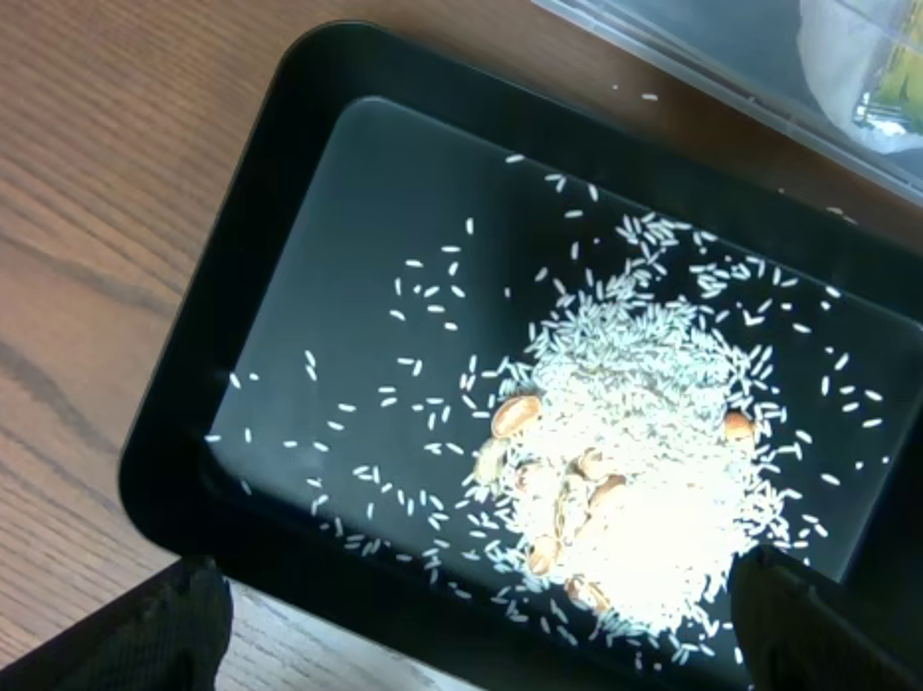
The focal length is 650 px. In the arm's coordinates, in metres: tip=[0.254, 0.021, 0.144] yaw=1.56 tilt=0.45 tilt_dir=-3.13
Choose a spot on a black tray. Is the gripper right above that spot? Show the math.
Black tray: at (391, 127)
Going straight down, the gripper lands at: (472, 443)
Error right in the image ~ -0.032 m
Error up in the image ~ 0.121 m
Image right, in the arm's axes = (cos(yaw), sin(yaw)) = (cos(1.56), sin(1.56)) = (0.011, 1.000)
Image up, in the arm's axes = (-sin(yaw), cos(yaw)) = (-1.000, 0.011)
Move = error right * image right + error up * image up = -0.032 * (0.011, 1.000) + 0.121 * (-1.000, 0.011) = (-0.121, -0.031) m
New position = tip + move = (0.254, 0.021) + (-0.121, -0.031) = (0.133, -0.010) m
Length of the move = sqrt((-0.121)**2 + (-0.031)**2) = 0.125 m
Lined up (within 0.02 m)? 0.125 >= 0.02, so no
